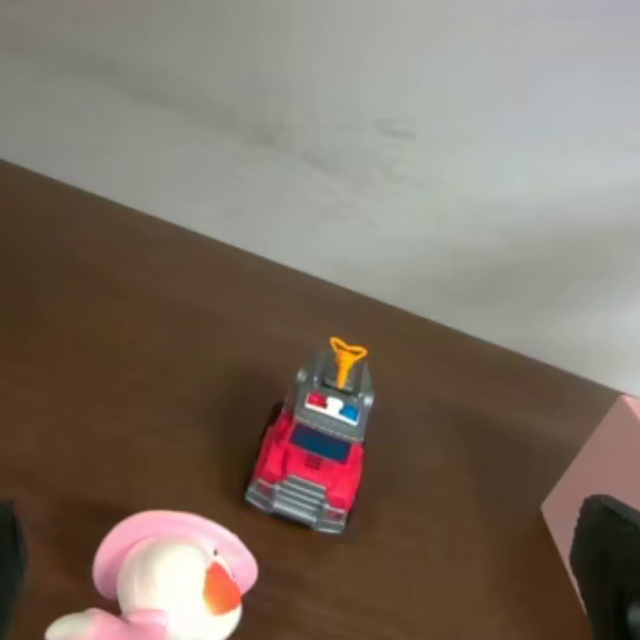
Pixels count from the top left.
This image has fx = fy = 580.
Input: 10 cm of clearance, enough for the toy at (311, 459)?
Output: Yes.
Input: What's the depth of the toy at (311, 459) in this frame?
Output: Depth: 31.1 cm.
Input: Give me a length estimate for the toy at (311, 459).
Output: Around 10.7 cm, longest side.
